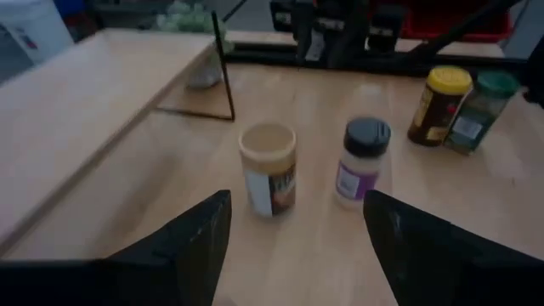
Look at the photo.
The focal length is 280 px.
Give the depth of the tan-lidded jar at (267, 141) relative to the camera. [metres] roughly 0.271 metres
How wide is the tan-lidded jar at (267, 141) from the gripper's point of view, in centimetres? roughly 5.3 centimetres
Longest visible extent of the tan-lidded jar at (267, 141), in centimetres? roughly 10.7 centimetres
